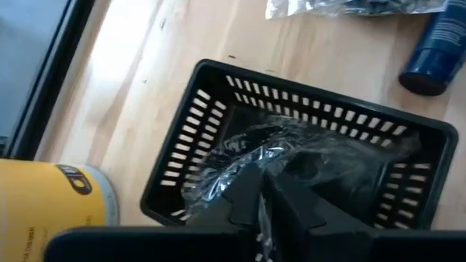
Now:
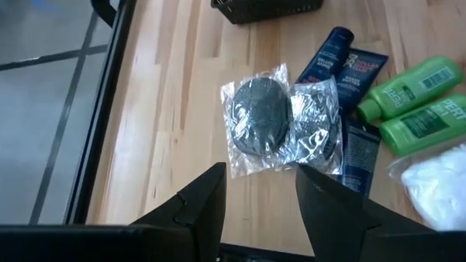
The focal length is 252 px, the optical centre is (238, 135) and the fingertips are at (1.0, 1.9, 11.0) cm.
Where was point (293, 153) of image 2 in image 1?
out of view
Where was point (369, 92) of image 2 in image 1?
out of view
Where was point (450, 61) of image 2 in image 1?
out of view
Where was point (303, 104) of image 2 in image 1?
out of view
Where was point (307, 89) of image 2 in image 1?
out of view
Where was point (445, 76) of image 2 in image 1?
out of view
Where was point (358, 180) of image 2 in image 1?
[464, 29]
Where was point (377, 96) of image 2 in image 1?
out of view
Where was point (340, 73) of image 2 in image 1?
out of view
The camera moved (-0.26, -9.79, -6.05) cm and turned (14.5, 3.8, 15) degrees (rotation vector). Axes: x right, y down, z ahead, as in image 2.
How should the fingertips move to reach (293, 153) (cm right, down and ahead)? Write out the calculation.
Match in image 1: out of view, so can't triangulate
Depth ≈ 27.0 cm
Right of the camera = (x - centre x) * depth / focal length = (293 - 238) * 27.0 / 252 = 5.9 cm
Down from the camera = (y - centre y) * depth / focal length = (153 - 135) * 27.0 / 252 = 1.9 cm
From the fingertips = (right, down, depth) - fingertips = (5.9, 1.9, 27.0) - (1.0, 1.9, 11.0) = (4.9, 0.0, 16.0) cm
Would closing now pinch that exact spot? no
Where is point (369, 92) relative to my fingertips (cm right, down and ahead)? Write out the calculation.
Match in image 1: out of view, so can't triangulate
Depth ≈ 26.8 cm
Right of the camera ≈ 14.1 cm
Down from the camera ≈ -4.6 cm
From the fingertips = (right, down, depth) - fingertips = (14.1, -4.6, 26.8) - (1.0, 1.9, 11.0) = (13.1, -6.5, 15.8) cm
Would closing now pinch that exact spot? no
